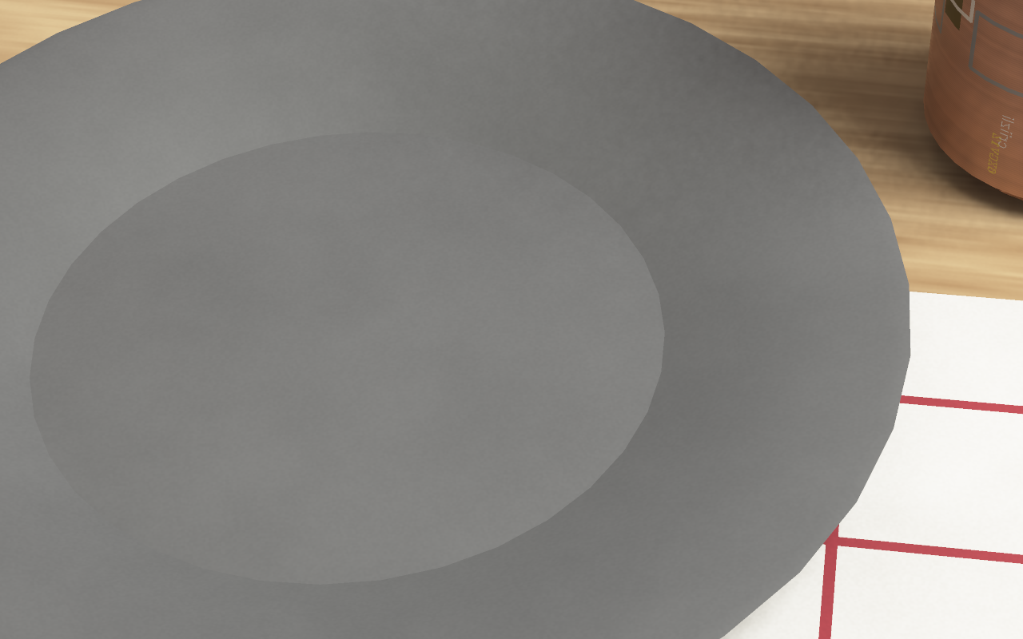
(1) Please tell me the depth of the plate at (426, 324) as seen from the camera.
Solution: 17.6 inches.
(2) Please tell me the depth of pixel (591, 60) as seen from the camera.
Solution: 19.4 inches.
(3) Please tell me the depth of pixel (708, 414) as seen from the camera.
Solution: 16.6 inches.
(4) Please tell me the depth of pixel (595, 428) as seen from the camera.
Solution: 16.8 inches.
(5) Please tell me the depth of pixel (738, 349) as seen from the camera.
Solution: 17.0 inches.
(6) Please tell me the depth of pixel (521, 510) as seen from the camera.
Solution: 16.2 inches.
(7) Would pixel (327, 137) be farther from the viewpoint than pixel (564, 621)? True or false?
Solution: True.
(8) What is the true 3D distance from pixel (708, 414) to pixel (738, 349)?
Solution: 0.7 inches.
